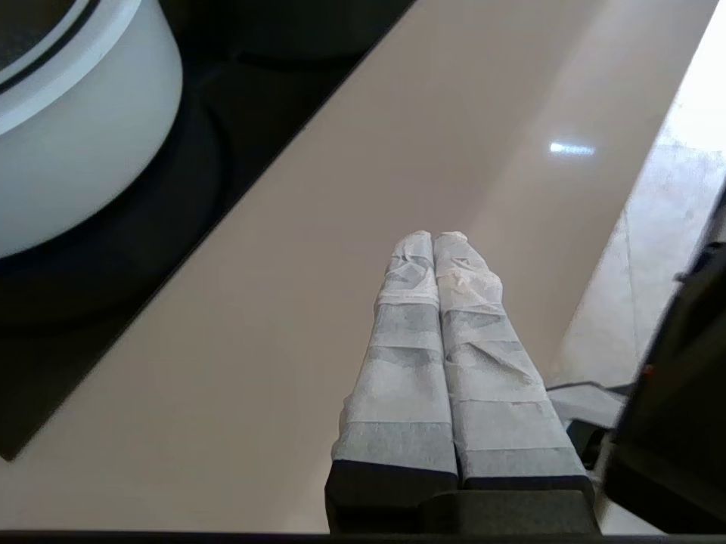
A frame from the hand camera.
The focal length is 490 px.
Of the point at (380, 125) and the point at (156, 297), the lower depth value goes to the point at (156, 297).
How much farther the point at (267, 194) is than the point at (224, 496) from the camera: 0.111 meters.
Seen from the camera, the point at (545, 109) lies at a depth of 0.475 meters.
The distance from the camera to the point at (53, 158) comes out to 0.338 meters.
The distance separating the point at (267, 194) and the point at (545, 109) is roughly 0.281 meters.
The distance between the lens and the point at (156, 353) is 0.353 meters.
